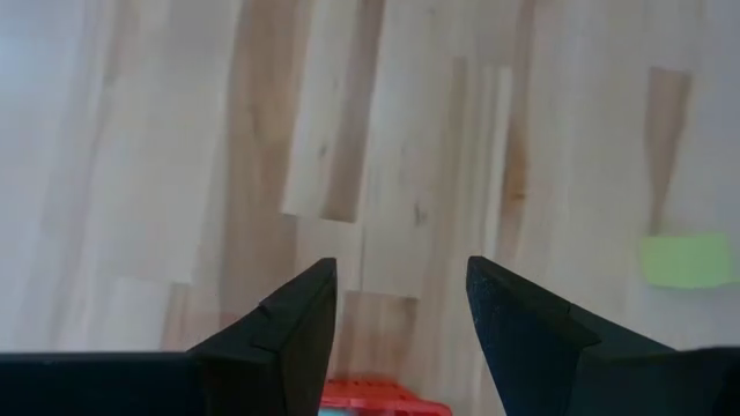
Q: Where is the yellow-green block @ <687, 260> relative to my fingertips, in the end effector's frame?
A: right: 167 mm, down: 42 mm and forward: 91 mm
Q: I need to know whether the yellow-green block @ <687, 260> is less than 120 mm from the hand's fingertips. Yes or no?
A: no
